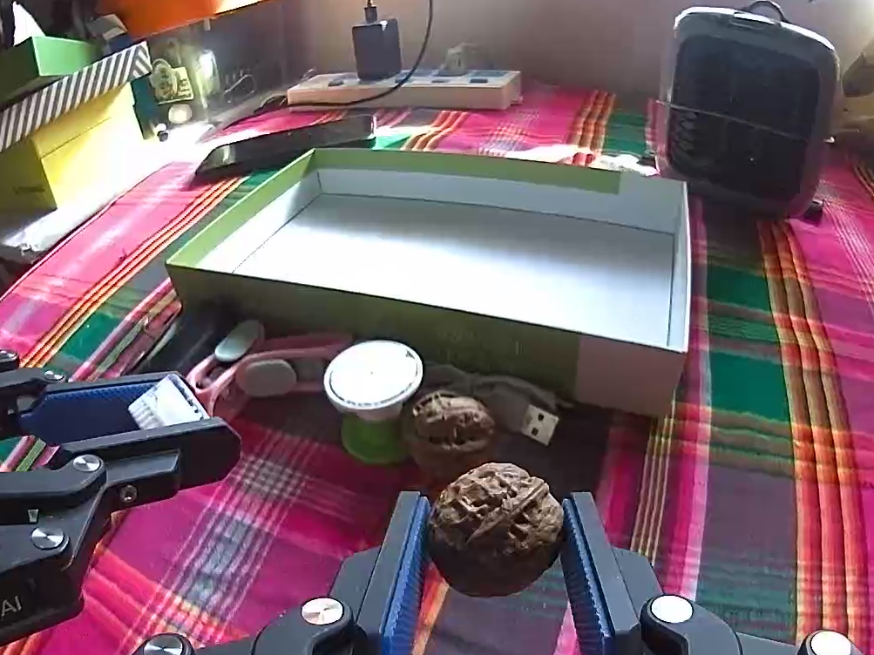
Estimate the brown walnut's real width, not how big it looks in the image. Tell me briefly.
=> Probably around 2.9 cm.
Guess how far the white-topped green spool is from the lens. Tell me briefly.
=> The camera is 17.0 cm from the white-topped green spool.
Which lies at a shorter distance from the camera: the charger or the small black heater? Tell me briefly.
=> Closer: the small black heater
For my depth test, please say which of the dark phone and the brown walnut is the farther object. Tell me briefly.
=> It would be the dark phone.
